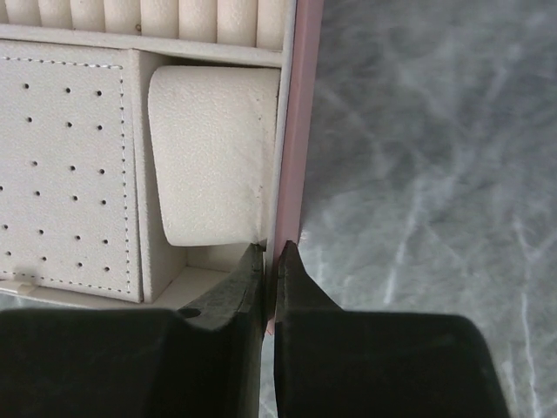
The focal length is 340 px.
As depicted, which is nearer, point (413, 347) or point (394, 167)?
point (413, 347)

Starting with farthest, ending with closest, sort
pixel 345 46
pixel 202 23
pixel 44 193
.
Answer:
pixel 345 46
pixel 44 193
pixel 202 23

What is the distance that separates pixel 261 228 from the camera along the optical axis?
13.6cm

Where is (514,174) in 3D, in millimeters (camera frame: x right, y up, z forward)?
(121, 17, 178)

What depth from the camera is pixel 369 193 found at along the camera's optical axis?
19.3 cm

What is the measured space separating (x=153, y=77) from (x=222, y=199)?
0.172ft

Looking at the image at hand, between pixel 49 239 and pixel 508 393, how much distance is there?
0.281 m

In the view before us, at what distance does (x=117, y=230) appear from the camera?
0.143 meters

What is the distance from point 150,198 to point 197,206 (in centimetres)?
2.2

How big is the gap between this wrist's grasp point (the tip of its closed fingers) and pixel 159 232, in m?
0.051

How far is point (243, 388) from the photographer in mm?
66

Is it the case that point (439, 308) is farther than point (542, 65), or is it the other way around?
point (439, 308)

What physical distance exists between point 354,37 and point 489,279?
0.156 meters

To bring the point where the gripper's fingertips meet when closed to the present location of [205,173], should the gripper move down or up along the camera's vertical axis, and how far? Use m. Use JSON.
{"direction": "up", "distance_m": 0.031}

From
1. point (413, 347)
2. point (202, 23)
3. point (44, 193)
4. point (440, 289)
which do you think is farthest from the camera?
point (440, 289)

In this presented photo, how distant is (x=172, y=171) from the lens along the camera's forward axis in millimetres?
133

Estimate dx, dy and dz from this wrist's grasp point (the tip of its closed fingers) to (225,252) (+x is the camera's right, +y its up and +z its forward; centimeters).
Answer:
(-2.6, -0.6, 3.4)

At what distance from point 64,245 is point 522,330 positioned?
254 mm

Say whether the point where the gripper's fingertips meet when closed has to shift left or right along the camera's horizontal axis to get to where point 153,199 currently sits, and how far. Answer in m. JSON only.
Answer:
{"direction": "left", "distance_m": 0.049}

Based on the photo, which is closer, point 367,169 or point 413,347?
point 413,347

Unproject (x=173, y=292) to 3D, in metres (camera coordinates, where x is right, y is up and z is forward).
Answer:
(-0.053, -0.041, 0.163)

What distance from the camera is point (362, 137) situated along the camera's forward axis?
184 mm

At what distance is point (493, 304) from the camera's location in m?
0.203

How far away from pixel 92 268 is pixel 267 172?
0.090 meters

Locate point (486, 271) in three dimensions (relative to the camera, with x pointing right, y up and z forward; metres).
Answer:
(0.117, -0.037, 0.197)

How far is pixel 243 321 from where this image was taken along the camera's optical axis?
0.217 ft

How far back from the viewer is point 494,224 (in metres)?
0.188
